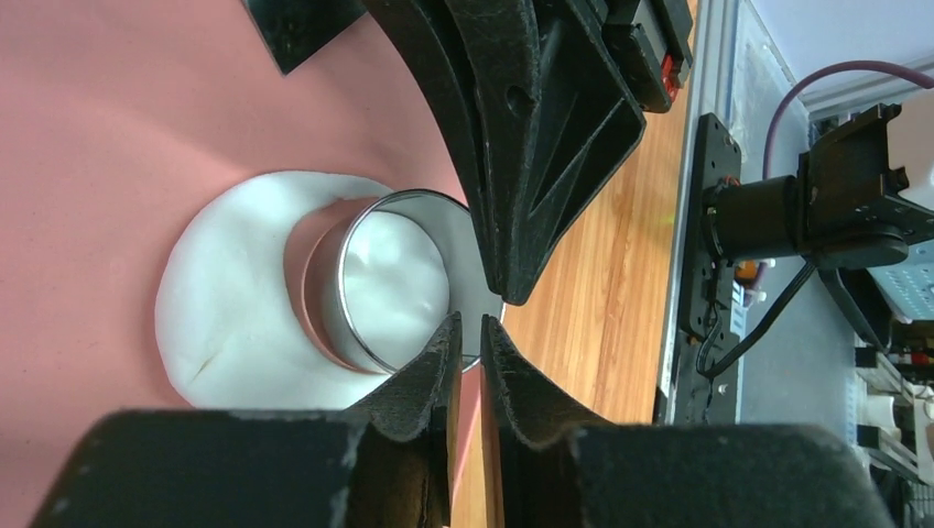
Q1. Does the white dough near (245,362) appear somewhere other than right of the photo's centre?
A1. yes

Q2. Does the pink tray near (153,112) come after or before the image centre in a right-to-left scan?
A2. after

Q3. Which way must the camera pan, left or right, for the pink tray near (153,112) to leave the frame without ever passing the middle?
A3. right

